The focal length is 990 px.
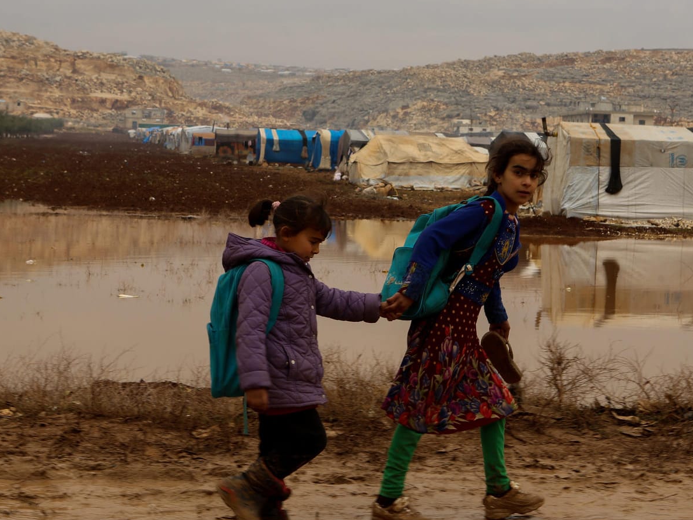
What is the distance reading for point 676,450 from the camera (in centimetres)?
479

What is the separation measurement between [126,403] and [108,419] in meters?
0.18

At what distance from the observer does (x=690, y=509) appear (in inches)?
158

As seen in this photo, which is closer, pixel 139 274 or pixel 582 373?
pixel 582 373

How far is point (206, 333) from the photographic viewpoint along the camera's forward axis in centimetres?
819

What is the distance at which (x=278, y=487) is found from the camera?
3.60 meters

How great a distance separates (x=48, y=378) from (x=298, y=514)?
2.33m

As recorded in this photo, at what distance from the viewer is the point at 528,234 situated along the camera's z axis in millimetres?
18095

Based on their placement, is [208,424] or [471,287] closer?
[471,287]

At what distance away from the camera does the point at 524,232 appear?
59.8ft

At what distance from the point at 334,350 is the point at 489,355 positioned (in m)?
3.19

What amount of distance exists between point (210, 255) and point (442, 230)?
1003 cm

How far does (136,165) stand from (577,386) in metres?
35.6

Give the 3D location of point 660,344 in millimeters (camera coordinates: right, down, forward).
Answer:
(2605, 699, 8113)

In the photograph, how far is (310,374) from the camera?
3.57 m

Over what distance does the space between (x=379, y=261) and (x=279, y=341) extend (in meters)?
9.87

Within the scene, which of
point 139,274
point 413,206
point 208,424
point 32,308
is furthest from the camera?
point 413,206

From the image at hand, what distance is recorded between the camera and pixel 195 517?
3.89 meters

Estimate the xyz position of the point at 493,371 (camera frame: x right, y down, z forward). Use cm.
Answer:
(59, 45, 392)

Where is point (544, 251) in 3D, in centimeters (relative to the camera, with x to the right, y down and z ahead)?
(310, -13, 1537)

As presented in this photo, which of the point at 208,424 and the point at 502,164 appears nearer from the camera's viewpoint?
the point at 502,164

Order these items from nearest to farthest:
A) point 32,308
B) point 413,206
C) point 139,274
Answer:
point 32,308 → point 139,274 → point 413,206

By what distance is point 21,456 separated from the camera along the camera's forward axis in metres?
4.57
